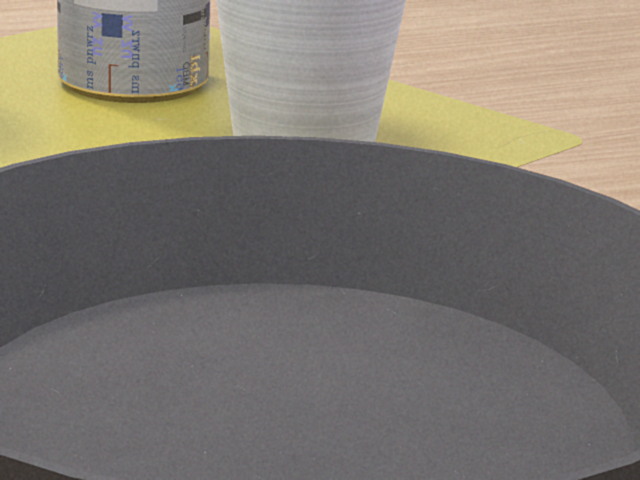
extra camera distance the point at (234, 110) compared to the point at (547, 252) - 133 millimetres
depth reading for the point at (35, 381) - 500 millimetres
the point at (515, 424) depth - 489 millimetres
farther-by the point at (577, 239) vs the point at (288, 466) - 82 millimetres
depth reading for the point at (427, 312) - 557 millimetres
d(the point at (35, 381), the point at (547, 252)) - 161 millimetres
